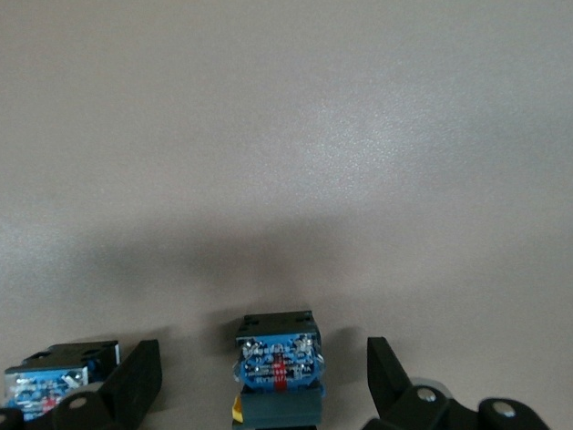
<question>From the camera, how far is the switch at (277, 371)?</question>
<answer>The depth of the switch at (277, 371) is 0.140 m.</answer>
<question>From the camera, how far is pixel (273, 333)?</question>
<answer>The depth of pixel (273, 333) is 0.140 m.</answer>
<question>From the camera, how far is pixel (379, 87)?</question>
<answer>The depth of pixel (379, 87) is 0.162 m.</answer>
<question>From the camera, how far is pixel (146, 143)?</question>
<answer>The depth of pixel (146, 143) is 0.165 m.</answer>
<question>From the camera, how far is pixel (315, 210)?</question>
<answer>The depth of pixel (315, 210) is 0.165 m.</answer>
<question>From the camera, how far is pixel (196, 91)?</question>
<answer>The depth of pixel (196, 91) is 0.163 m.</answer>
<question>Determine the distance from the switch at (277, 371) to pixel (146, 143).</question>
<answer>Pixel (146, 143) lies at a distance from the switch at (277, 371) of about 0.117 m.</answer>
